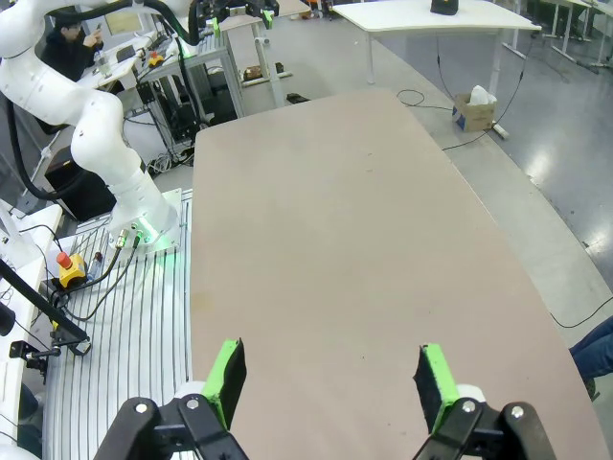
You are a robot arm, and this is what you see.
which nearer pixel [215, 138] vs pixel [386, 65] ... pixel [215, 138]
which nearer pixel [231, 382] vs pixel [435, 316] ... pixel [231, 382]
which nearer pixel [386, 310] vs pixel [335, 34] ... pixel [386, 310]
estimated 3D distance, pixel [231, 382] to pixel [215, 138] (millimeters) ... 911
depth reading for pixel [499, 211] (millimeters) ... 1693
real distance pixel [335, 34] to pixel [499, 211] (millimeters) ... 3314
